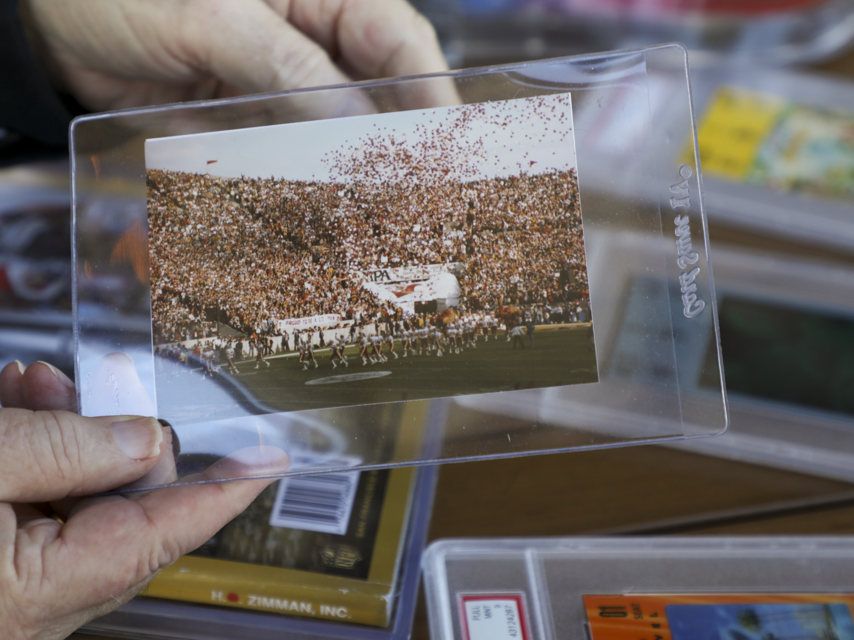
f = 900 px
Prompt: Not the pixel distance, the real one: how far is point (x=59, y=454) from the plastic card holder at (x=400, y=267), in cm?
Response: 11.0 cm.

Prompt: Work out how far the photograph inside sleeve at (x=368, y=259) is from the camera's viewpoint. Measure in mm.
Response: 268 mm.

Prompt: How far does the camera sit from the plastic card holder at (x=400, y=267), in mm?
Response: 267 mm.

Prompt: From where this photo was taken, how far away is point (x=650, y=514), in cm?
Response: 32.9 cm.

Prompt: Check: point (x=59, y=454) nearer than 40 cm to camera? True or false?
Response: True.

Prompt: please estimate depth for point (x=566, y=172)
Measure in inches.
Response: 10.7 in.

